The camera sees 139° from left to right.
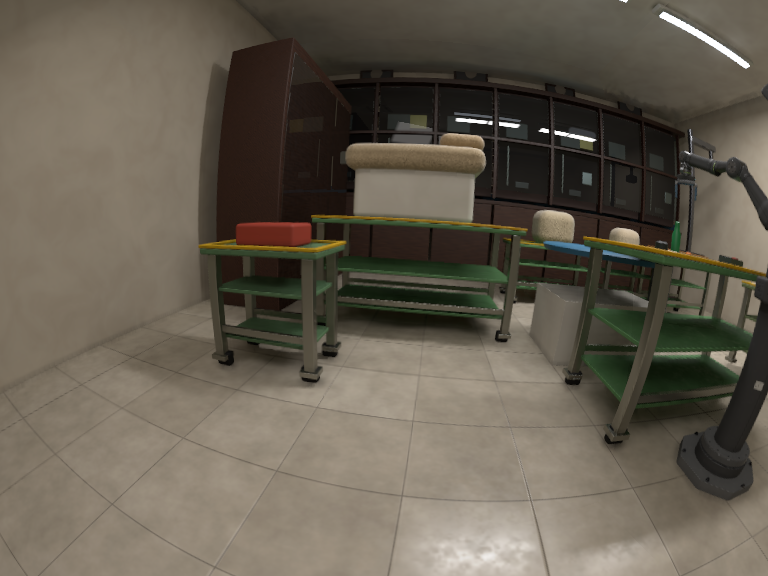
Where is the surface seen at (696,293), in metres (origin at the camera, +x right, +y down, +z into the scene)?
(5.521, 0.097, 3.656)

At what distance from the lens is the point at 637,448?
0.977 m

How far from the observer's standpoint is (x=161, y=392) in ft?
4.266

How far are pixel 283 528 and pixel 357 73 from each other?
6013mm

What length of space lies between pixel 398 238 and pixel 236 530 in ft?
14.449

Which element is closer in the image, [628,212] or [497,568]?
[497,568]

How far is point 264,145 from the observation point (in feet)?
8.082

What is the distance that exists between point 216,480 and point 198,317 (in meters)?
1.951

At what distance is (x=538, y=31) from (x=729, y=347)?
13.084 ft

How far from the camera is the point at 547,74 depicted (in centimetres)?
381.7

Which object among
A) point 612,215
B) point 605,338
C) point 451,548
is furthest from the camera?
point 612,215

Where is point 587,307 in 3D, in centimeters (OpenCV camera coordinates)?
(112.3, 10.8, 149.9)

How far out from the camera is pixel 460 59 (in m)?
3.915

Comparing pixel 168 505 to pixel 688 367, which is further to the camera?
pixel 688 367

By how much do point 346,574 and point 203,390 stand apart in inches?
46.62

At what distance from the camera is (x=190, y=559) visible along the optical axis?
524mm

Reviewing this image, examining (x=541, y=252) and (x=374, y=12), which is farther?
(x=541, y=252)

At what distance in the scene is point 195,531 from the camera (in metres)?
0.625

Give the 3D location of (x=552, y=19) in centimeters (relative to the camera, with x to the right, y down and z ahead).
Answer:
(197.4, -314.6, 238.4)

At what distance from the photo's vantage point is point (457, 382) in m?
1.689

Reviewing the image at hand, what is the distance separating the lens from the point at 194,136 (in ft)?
7.982

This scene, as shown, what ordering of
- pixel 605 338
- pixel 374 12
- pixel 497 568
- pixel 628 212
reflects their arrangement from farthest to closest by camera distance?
pixel 628 212
pixel 374 12
pixel 605 338
pixel 497 568

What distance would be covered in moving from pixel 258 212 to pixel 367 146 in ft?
3.775
